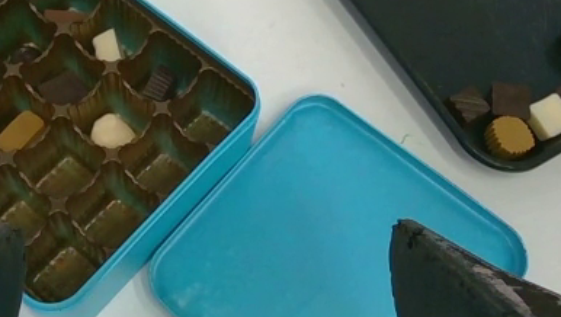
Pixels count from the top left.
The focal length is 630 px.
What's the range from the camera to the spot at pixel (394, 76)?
Somewhere near 47.3 cm.

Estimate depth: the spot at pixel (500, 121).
It's roughly 44.9 cm from the lens.

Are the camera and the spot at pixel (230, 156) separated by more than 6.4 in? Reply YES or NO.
YES

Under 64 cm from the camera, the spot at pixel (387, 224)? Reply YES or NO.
YES

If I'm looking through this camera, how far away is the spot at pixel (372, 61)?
Somewhere near 47.6 cm.

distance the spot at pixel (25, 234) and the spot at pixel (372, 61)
Best guess: 27.4 cm.

